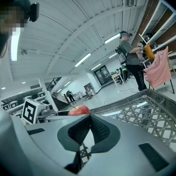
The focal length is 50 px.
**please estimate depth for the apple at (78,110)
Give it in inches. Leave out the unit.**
5.7

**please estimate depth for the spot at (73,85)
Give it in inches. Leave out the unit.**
197.4

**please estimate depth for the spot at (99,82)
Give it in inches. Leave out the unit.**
216.1

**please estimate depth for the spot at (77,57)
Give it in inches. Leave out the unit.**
120.9

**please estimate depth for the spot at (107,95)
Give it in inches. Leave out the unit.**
113.0

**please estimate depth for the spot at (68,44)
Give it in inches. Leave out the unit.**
65.4

